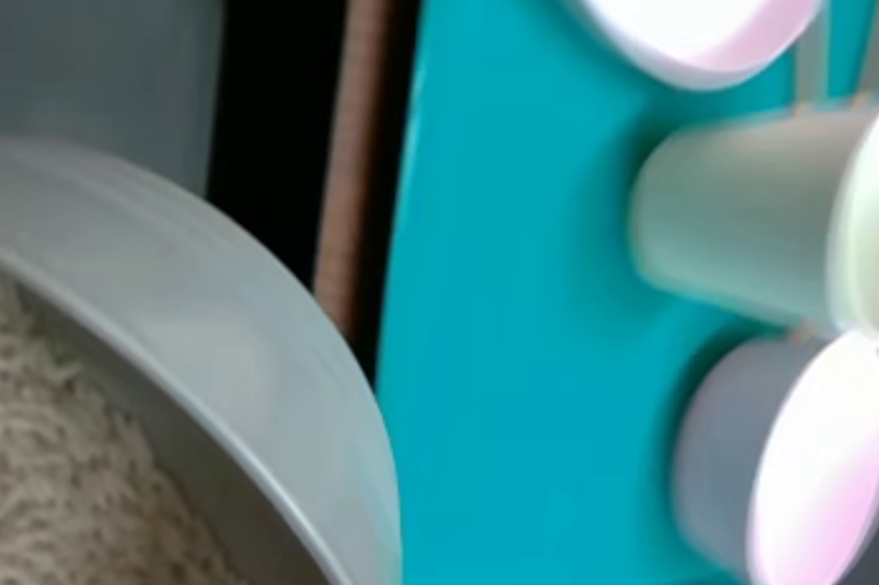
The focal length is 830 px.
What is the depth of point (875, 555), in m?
0.444
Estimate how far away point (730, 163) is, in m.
0.265
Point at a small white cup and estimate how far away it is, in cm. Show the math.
Location: (796, 211)
Opposite edges: (786, 118), (827, 329)
Size in pixels = √((827 - 786)² + (329 - 118)²) = 215 px
Real size ≈ 6.7 cm
Depth = focal length · real size / size in pixels = 830 · 6.7 / 215 = 25.9 cm
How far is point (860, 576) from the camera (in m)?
0.449
